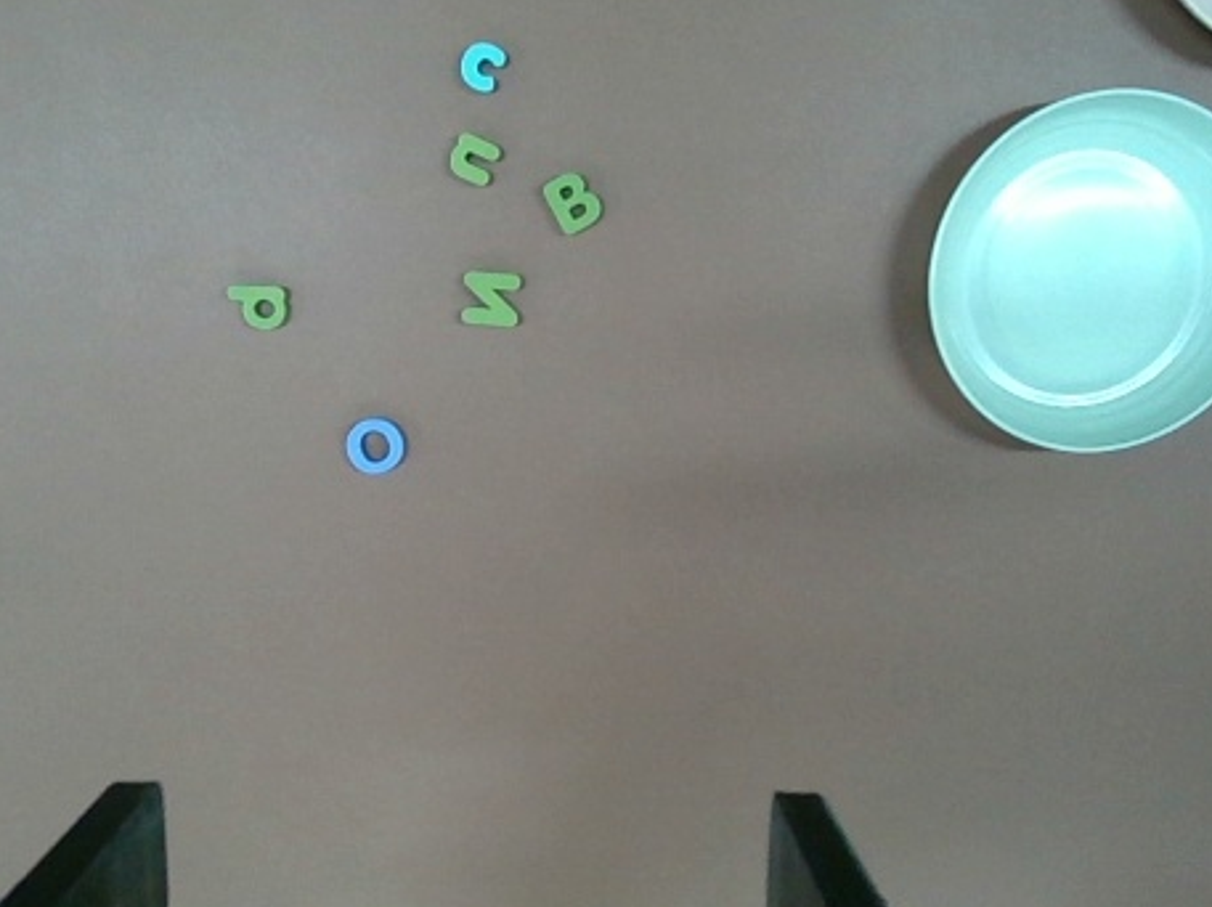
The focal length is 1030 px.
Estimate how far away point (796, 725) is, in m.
0.64
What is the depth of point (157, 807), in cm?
15.6
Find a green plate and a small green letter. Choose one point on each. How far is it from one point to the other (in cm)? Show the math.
Green plate: pixel (1112, 242), depth ≈ 57.8 cm
Small green letter: pixel (574, 205), depth ≈ 57.3 cm
Gap in the image plane ≈ 30.6 cm
Depth gap = 57.8 − 57.3 = 0.5 cm
Total distance = √(gap in the image plane² + depth gap²) = √(30.6² + 0.5²) = 30.6 cm
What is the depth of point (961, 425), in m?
0.60
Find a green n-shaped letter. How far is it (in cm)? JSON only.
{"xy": [486, 285], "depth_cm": 58.0}
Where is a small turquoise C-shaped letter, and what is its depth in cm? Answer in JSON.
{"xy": [486, 57], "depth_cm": 55.5}
